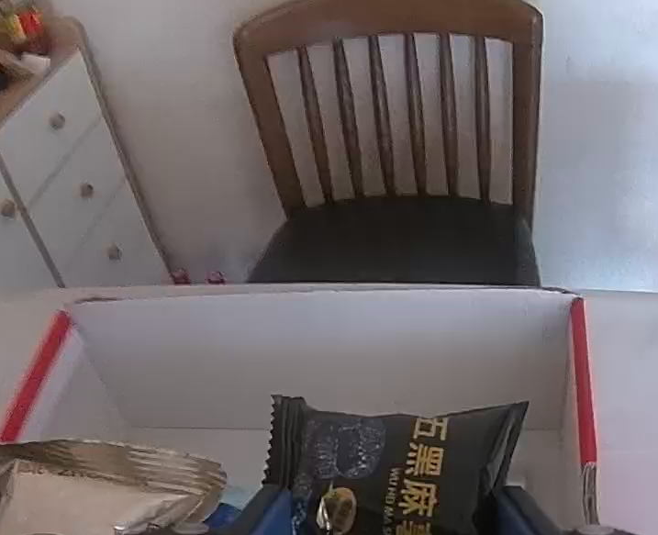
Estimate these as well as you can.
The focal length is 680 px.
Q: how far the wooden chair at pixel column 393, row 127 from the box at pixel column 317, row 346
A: About 80.0 centimeters apart.
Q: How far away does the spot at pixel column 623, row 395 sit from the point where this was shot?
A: Its depth is about 38.8 centimeters.
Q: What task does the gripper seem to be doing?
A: Moving packets into or out of a box
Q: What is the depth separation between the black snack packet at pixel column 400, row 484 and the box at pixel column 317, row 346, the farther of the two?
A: My estimate is 22.0 centimeters.
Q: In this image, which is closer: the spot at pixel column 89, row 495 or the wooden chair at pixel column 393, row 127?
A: Pretty sure it's the spot at pixel column 89, row 495.
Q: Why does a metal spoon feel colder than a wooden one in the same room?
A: Metal conducts heat away from your hand faster than wood does.
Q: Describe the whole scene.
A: An open white box with red edges sits on a pale surface, with a black packet and a gold-coloured packet at the front. Behind it are a brown wooden chair with a dark seat and a white cabinet with round knobs, against a pale wall.
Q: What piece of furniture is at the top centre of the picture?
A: A wooden chair
